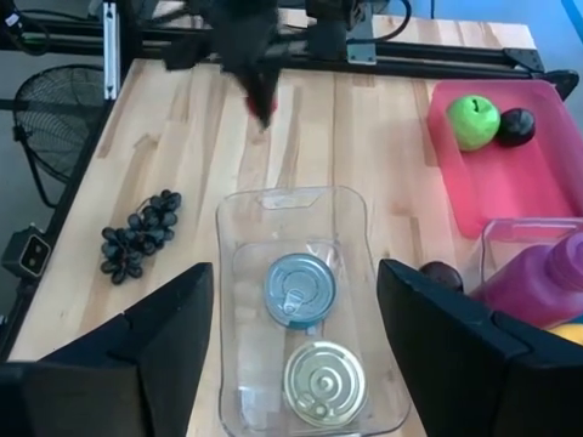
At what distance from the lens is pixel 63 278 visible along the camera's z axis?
1.597 feet

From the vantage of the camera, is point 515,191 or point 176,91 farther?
point 176,91

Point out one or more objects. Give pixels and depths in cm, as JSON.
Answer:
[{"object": "berry", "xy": [255, 106], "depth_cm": 43.0}]

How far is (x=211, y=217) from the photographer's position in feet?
1.804

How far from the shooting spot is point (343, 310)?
0.495 metres

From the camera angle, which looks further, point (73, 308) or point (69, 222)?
point (69, 222)

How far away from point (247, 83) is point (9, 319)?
1.318 feet

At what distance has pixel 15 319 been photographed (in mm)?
455

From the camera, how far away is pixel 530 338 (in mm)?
67

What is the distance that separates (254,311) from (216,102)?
0.371m

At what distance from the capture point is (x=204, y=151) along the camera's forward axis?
0.610 meters

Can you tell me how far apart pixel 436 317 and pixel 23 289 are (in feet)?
1.763

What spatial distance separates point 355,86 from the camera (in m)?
0.708

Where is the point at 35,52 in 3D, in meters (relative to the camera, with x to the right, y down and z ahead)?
(-0.494, -0.321, 0.725)

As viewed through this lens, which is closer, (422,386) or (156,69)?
(422,386)

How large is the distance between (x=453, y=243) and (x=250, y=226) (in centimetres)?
27.9

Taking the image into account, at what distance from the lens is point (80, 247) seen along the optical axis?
51.1 centimetres

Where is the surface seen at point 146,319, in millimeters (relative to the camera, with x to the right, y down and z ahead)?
(-26, 18, 70)
